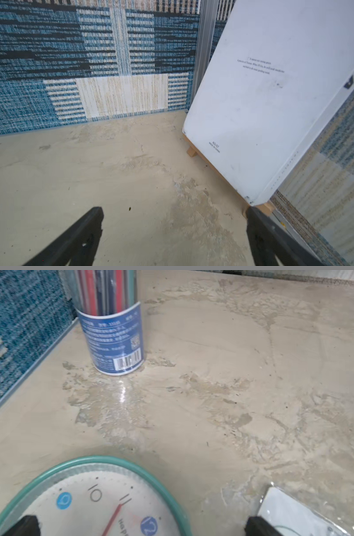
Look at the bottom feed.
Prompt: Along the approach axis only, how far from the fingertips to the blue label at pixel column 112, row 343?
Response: About 6.5 in

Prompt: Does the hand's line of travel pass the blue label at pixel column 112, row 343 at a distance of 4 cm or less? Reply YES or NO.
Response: NO

